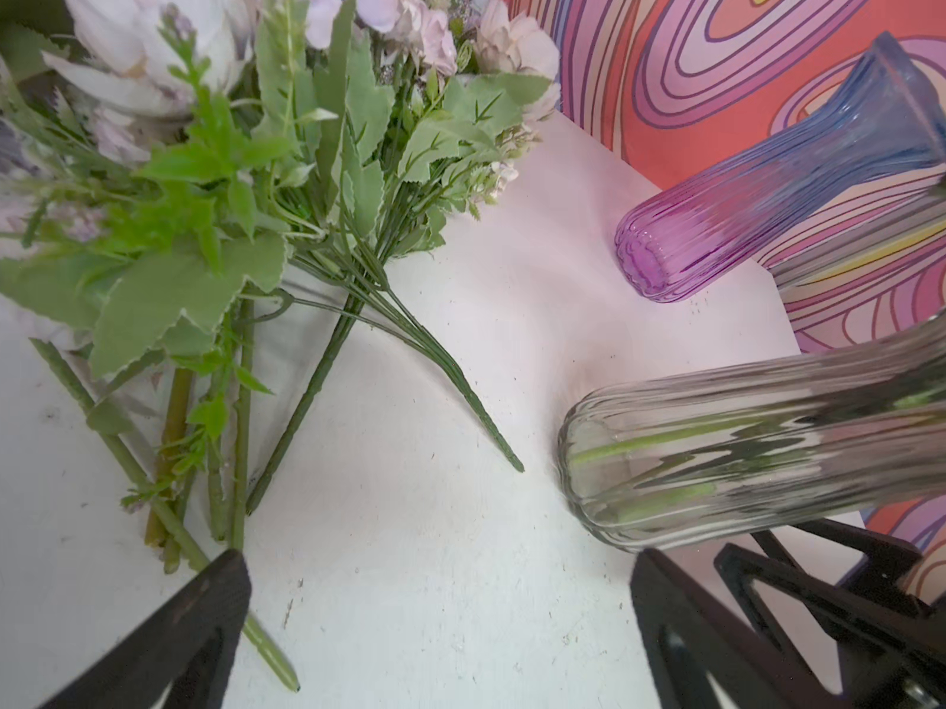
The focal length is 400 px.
With respect to the gripper, is the purple vase at x=879, y=131 located on the left or on the right? Return JSON. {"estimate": "right"}
Need the left-right offset of the stem at x=47, y=350 wrt the fingertips. Give it in centimeters. Return JSON. Count left as positive. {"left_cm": 15.2}
Given the gripper's current pointing direction, how far ahead of the fingertips is the purple vase at x=879, y=131 (centimeters)? Return JSON. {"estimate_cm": 24.1}
What's the remaining forward stroke to the stem at x=47, y=350 (centimeters)? Return JSON. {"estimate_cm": 8.0}
